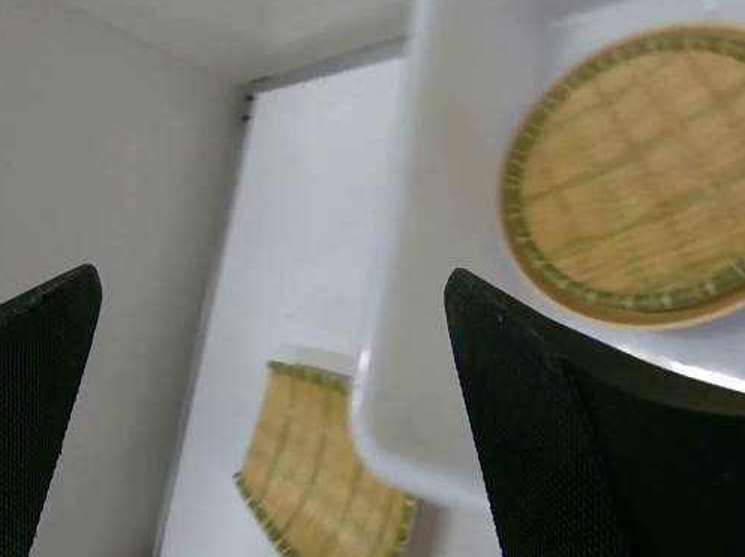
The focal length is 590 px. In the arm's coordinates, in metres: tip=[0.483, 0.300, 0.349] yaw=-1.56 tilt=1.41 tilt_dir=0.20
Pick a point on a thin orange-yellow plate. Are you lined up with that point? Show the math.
Thin orange-yellow plate: at (624, 313)
Where the gripper would land, going straight down: (689, 393)
Gap right in the image ≈ -0.018 m
Gap up in the image ≈ 0.047 m
Image right, in the arm's axes = (cos(yaw), sin(yaw)) = (cos(-1.56), sin(-1.56)) = (0.011, -1.000)
Image up, in the arm's axes = (-sin(yaw), cos(yaw)) = (1.000, 0.011)
Move = gap right × image right + gap up × image up = -0.018 × (0.011, -1.000) + 0.047 × (1.000, 0.011) = (0.047, 0.019) m
Goal = tip + move = (0.483, 0.300) + (0.047, 0.019) = (0.530, 0.319) m
Distance to move = √(0.047² + 0.019²) = 0.051 m
Lined up (within 0.02 m)? 0.051 ≥ 0.02, so no
